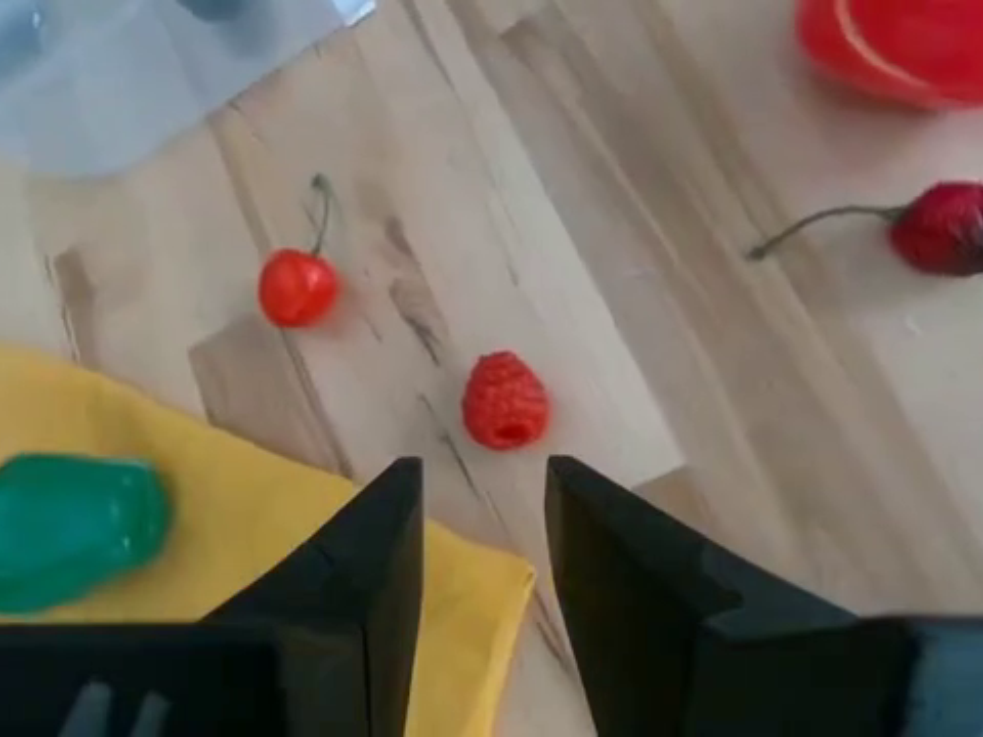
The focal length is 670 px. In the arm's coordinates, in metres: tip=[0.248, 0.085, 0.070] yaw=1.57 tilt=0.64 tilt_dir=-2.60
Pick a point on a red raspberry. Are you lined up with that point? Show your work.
Red raspberry: pixel (506, 400)
Going straight down, the gripper lands at: (573, 489)
Gap right in the picture ≈ -0.013 m
Gap up in the picture ≈ 0.023 m
Picture right, in the arm's axes = (cos(yaw), sin(yaw)) = (cos(1.57), sin(1.57)) = (0.001, 1.000)
Picture up, in the arm's axes = (-sin(yaw), cos(yaw)) = (-1.000, 0.001)
Move = gap right × picture right + gap up × picture up = -0.013 × (0.001, 1.000) + 0.023 × (-1.000, 0.001) = (-0.023, -0.013) m
Target = tip + move = (0.248, 0.085) + (-0.023, -0.013) = (0.225, 0.072) m
Length of the move = √((-0.023)² + (-0.013)²) = 0.026 m
Lined up (within 0.02 m)? 0.026 ≥ 0.02, so no
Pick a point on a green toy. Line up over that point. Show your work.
Green toy: pixel (64, 518)
Going straight down, the gripper lands at: (573, 489)
Gap right in the picture ≈ -0.133 m
Gap up in the picture ≈ -0.008 m
Picture right, in the arm's axes = (cos(yaw), sin(yaw)) = (cos(1.57), sin(1.57)) = (0.001, 1.000)
Picture up, in the arm's axes = (-sin(yaw), cos(yaw)) = (-1.000, 0.001)
Move = gap right × picture right + gap up × picture up = -0.133 × (0.001, 1.000) + (-0.008) × (-1.000, 0.001) = (0.008, -0.133) m
Target = tip + move = (0.248, 0.085) + (0.008, -0.133) = (0.256, -0.048) m
Length of the move = √(0.008² + (-0.133)²) = 0.133 m
Lined up already (within 0.02 m)? 0.133 ≥ 0.02, so no
